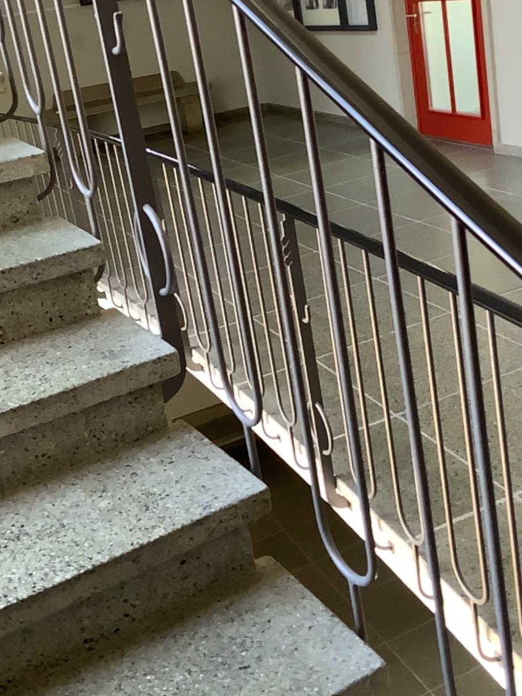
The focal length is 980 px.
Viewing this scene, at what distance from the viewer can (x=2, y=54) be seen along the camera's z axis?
7.99ft

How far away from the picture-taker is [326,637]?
1.51 metres

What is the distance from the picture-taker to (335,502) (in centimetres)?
316

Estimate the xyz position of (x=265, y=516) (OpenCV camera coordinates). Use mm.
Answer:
(10, 277, 1658)

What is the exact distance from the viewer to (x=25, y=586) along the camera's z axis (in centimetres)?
150

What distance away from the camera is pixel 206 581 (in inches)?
65.5

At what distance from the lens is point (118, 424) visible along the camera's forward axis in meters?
1.84

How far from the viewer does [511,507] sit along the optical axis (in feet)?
6.73

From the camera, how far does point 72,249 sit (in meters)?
2.01

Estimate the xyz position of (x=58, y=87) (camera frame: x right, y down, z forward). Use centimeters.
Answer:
(-43, -55, 206)

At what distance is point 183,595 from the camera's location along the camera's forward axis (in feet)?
5.41

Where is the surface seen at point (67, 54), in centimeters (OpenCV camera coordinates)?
(-39, -59, 195)
